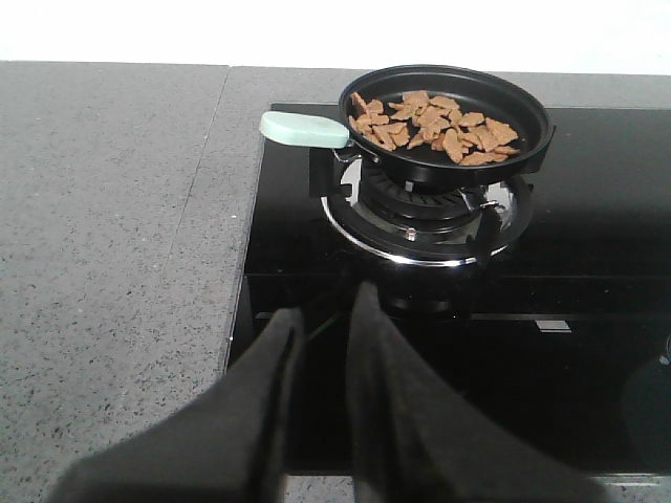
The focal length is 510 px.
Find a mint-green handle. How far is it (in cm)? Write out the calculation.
Position in the image: (285, 128)
Edges: (259, 125), (349, 135)
Size in pixels = √((349 - 259)² + (135 - 125)²) = 91 px
True size ≈ 6.1 cm
Depth = focal length · true size / size in pixels = 510 · 6.1 / 91 = 34.2 cm
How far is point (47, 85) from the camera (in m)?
0.610
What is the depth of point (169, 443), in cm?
6.4
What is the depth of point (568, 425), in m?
0.304
